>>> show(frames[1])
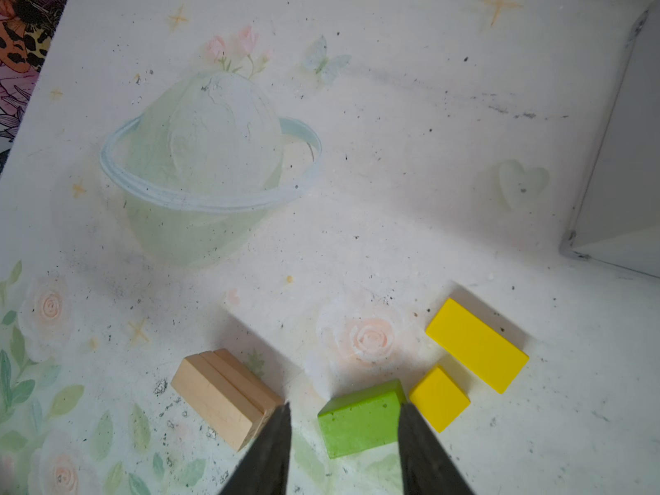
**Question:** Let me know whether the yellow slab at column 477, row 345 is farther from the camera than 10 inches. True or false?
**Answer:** false

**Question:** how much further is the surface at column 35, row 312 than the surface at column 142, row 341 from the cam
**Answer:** approx. 2.3 inches

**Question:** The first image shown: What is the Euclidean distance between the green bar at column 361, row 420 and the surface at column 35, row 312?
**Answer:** approx. 16.2 inches

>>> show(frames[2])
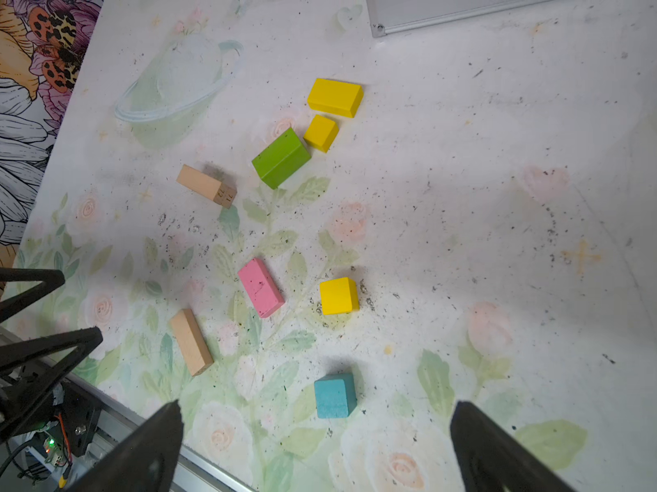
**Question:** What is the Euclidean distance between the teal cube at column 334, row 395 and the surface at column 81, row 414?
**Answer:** approx. 15.0 inches

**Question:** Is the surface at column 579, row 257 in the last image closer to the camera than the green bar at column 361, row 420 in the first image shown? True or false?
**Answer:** false

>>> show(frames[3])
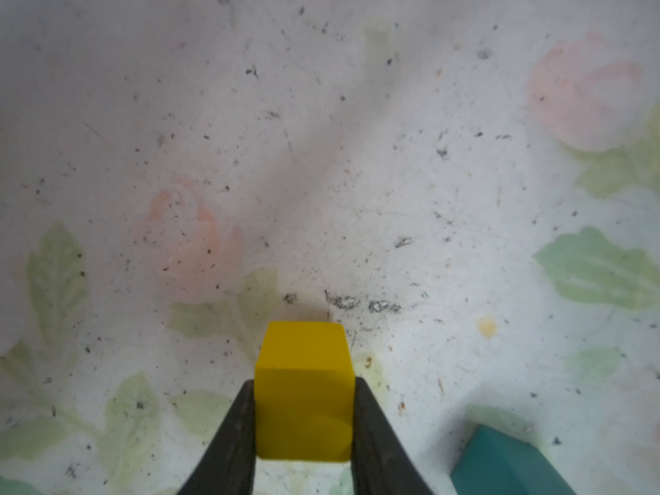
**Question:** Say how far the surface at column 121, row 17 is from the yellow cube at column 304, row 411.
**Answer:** approx. 5.7 inches

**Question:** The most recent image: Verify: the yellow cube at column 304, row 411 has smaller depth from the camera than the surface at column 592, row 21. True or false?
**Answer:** true

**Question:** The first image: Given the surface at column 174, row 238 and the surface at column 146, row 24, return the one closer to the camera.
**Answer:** the surface at column 174, row 238

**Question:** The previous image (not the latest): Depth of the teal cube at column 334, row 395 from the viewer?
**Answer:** approx. 9.4 inches

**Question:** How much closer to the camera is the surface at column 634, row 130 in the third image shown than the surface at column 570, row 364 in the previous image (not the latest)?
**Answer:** 4.2 inches

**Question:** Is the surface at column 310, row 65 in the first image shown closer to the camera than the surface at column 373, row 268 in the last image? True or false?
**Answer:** false

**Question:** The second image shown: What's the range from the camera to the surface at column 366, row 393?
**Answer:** approx. 10.2 inches

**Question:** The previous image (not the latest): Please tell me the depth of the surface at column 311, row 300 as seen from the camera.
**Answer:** approx. 11.7 inches

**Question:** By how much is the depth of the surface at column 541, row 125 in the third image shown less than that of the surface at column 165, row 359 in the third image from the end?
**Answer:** 6.7 inches

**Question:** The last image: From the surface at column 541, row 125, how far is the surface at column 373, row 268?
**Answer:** approx. 3.1 inches

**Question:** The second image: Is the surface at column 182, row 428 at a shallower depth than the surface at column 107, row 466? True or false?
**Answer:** false

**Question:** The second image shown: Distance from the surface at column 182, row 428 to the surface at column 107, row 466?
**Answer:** approx. 1.2 inches

